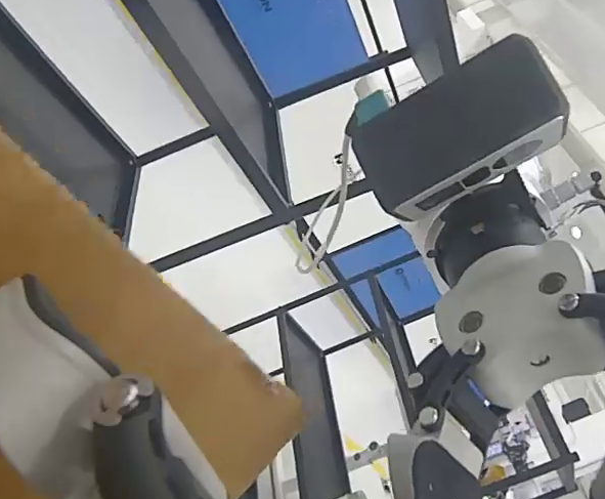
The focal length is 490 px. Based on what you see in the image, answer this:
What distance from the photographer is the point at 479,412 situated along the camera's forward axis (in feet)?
0.644

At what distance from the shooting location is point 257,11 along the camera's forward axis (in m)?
2.599

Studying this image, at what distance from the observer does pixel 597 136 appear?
4918 millimetres

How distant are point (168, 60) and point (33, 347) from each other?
627 mm

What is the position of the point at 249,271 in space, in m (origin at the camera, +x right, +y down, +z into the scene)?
(-0.301, 0.126, 2.966)

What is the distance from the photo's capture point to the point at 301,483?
4.430 ft

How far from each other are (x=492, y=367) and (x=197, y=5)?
2.709 ft

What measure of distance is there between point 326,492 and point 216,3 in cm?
127.2

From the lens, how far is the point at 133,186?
114.8cm

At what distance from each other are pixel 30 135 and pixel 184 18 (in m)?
0.368

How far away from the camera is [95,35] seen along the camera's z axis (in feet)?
7.887

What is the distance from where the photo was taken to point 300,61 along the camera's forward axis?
2851 millimetres

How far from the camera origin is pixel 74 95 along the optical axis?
1.055 m

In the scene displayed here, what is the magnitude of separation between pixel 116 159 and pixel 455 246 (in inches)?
40.66

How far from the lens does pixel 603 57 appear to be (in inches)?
184.67

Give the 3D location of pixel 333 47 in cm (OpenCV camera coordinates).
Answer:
(17.0, -113.1, 277.9)

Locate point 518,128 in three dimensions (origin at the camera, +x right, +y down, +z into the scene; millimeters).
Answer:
(64, -37, 139)
